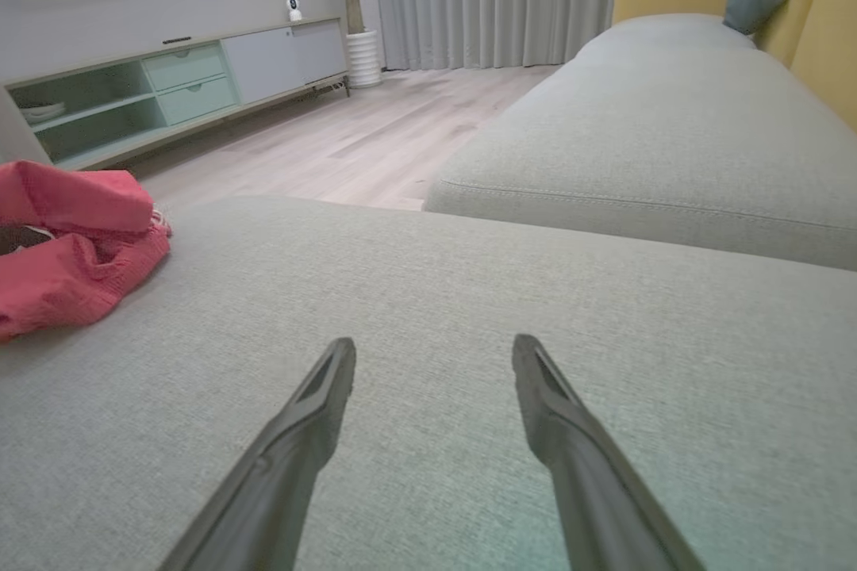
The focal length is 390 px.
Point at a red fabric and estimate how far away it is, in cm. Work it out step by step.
Position in the image: (59, 282)
Edge pixels: (2, 166), (51, 325)
Size in the image = sqrt((51 - 2)^2 + (325 - 166)^2) = 166 px
Physical size: about 10.2 cm
Distance from the camera = focal length * physical size / size in the image = 390 * 10.2 / 166 = 24.0 cm
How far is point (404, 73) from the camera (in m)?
3.506
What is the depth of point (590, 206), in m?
0.442
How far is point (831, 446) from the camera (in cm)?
13.9
